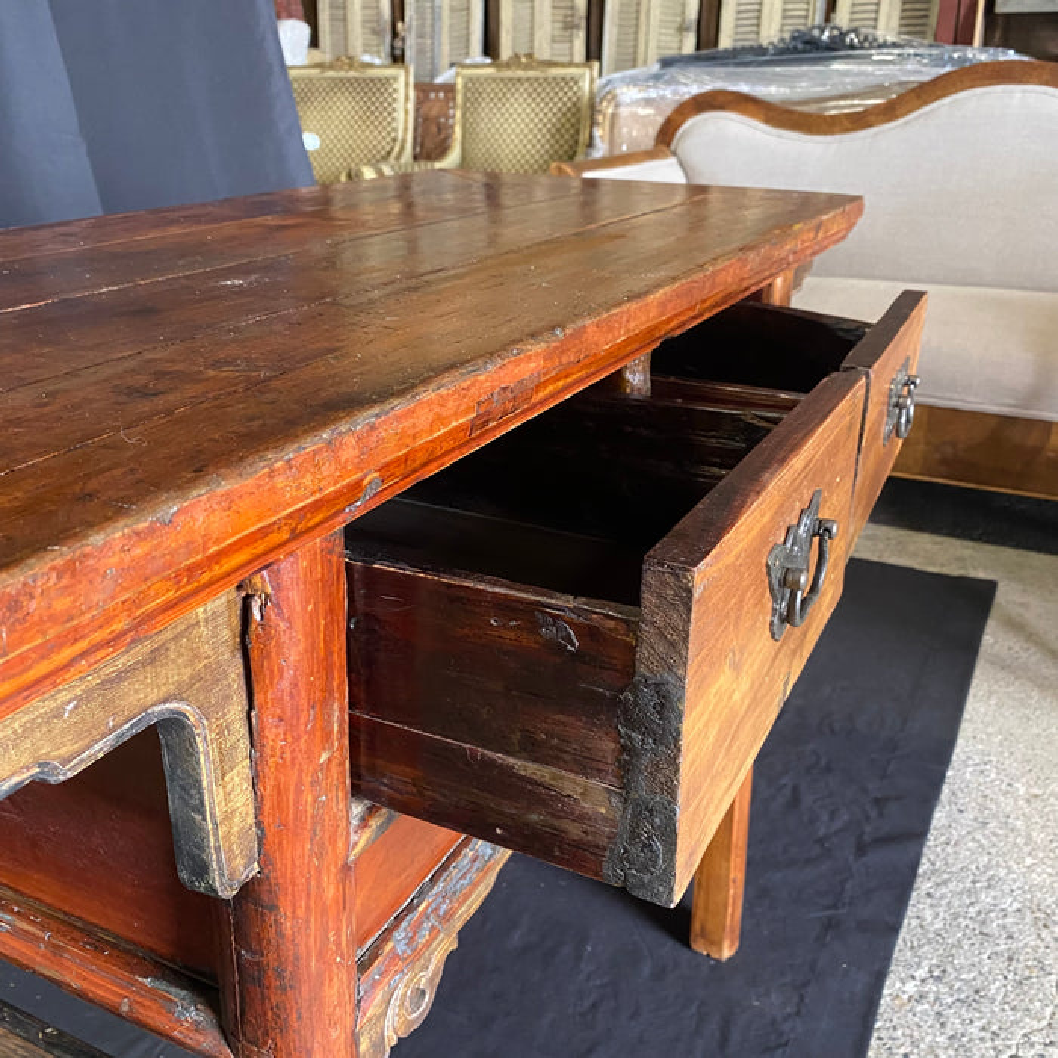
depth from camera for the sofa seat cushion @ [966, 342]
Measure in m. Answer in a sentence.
The camera is 3.9 m from the sofa seat cushion @ [966, 342].
